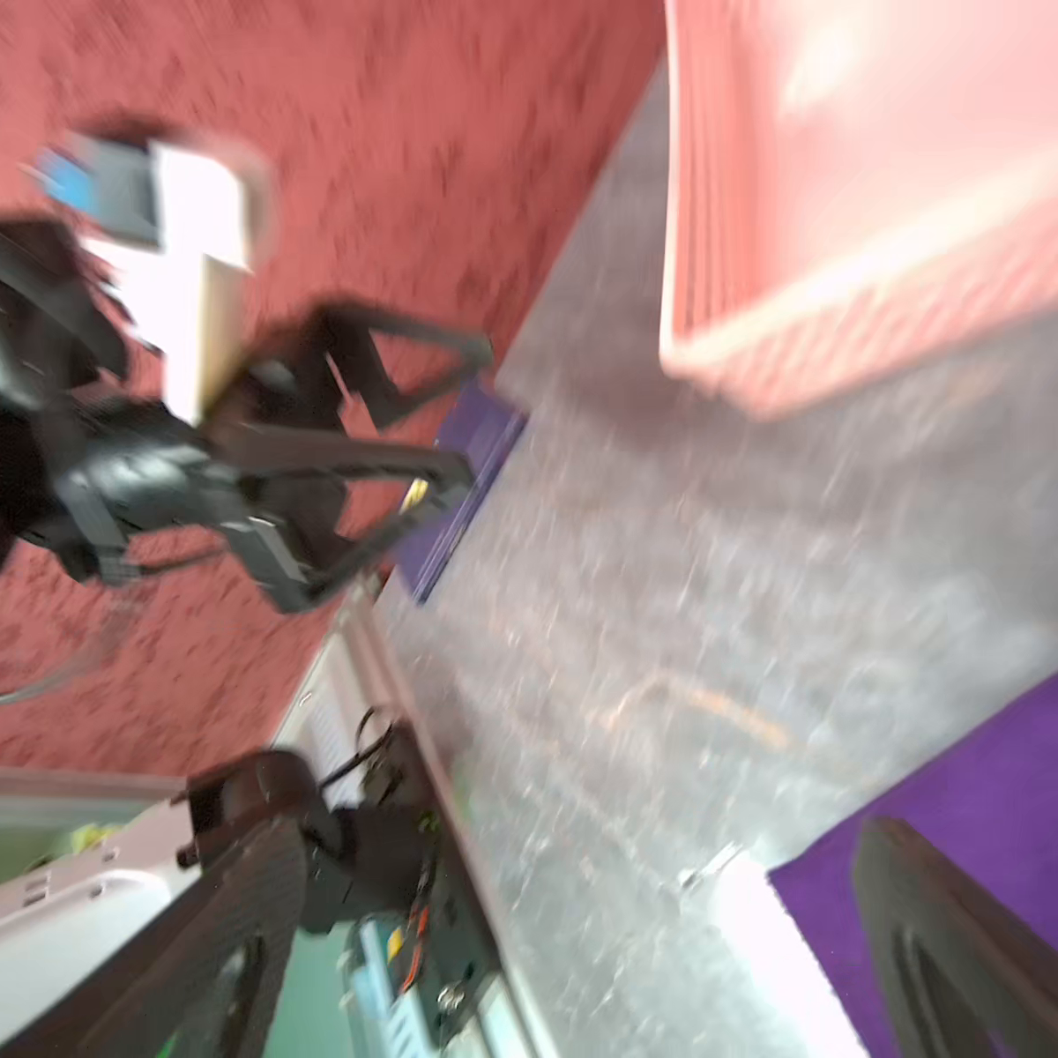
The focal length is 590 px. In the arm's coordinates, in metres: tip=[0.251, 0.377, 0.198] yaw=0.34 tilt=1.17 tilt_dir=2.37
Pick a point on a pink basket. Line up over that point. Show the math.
Pink basket: pixel (935, 163)
Spot straight below the gripper: (962, 872)
Gap right in the image ≈ 0.074 m (measured in the arm's xy plane; from this camera angle, the point appears left of the landing spot)
Gap up in the image ≈ 0.291 m
Image right, in the arm's axes = (cos(yaw), sin(yaw)) = (cos(0.34), sin(0.34)) = (0.943, 0.333)
Image up, in the arm's axes = (-sin(yaw), cos(yaw)) = (-0.333, 0.943)
Move = gap right · image right + gap up · image up = 0.074 · (0.943, 0.333) + 0.291 · (-0.333, 0.943) = (-0.027, 0.299) m
Target = tip + move = (0.251, 0.377) + (-0.027, 0.299) = (0.224, 0.676) m
Length of the move = √((-0.027)² + 0.299²) = 0.300 m
Already lined up (within 0.02 m)? 0.300 ≥ 0.02, so no
